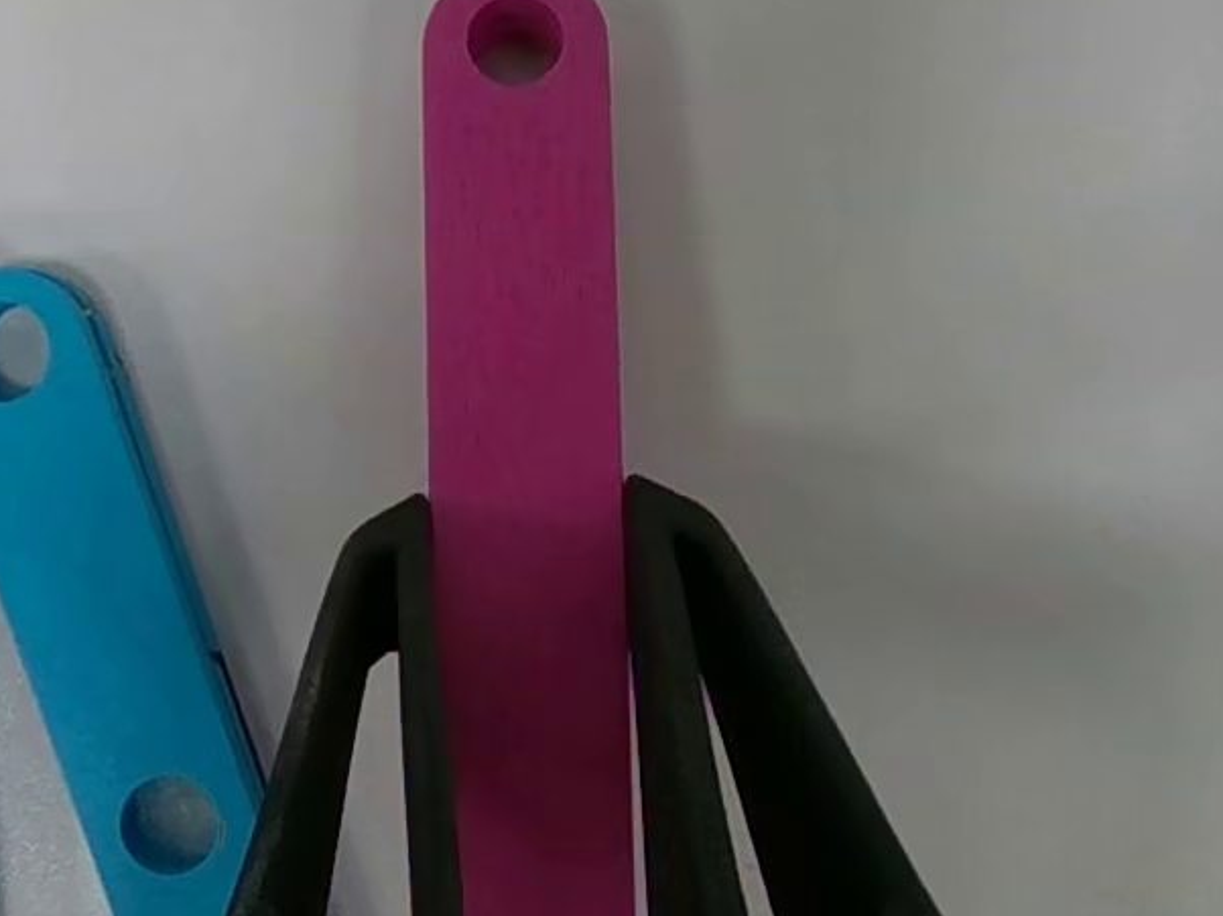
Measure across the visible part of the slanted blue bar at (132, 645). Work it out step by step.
Physical size ≈ 1.9 cm
Edges: (28, 681), (207, 620)
Size in pixels = √((207 − 28)² + (681 − 620)²) = 189 px
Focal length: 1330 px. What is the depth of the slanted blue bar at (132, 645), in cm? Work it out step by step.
Distance = focal length × physical size ÷ size in pixels = 1330 × 1.9 ÷ 189 = 13.4 cm
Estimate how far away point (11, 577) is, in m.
0.134
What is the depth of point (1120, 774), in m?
0.129
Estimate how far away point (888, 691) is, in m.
0.132
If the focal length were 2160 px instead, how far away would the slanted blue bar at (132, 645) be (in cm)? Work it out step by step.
Distance = focal length × physical size ÷ size in pixels = 2160 × 1.9 ÷ 189 = 21.7 cm
